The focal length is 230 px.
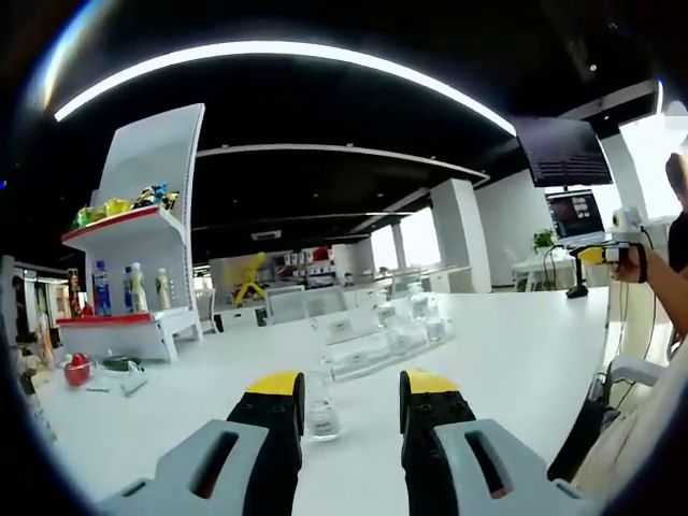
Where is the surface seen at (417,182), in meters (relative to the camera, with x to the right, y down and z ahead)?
(1.439, -1.723, 4.545)

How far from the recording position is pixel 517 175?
383.5cm

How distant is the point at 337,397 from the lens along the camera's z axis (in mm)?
347

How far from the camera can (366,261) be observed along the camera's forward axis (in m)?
5.940

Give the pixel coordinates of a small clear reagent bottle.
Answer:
(320, 409)

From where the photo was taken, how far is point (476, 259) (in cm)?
416.1

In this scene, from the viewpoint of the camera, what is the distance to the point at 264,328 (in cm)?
106.9

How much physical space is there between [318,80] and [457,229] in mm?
3778

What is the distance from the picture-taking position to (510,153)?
332.7cm

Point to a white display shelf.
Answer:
(140, 269)

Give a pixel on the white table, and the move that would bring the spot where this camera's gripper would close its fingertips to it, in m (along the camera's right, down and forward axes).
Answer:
(506,355), offset (0.311, 0.134, 0.219)

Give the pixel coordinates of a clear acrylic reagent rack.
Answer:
(376, 342)

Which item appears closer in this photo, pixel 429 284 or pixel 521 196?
pixel 429 284

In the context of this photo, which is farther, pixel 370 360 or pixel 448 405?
pixel 370 360

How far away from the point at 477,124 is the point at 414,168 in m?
1.556

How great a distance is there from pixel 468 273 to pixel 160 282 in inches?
180.21

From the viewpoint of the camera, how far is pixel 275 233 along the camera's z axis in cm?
564.9

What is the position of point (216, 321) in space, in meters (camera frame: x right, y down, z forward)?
(-1.466, 0.654, 2.099)

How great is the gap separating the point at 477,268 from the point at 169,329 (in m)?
4.810

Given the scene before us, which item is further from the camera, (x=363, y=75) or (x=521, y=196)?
(x=521, y=196)

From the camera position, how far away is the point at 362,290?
2.785 metres

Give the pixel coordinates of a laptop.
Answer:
[568, 215]
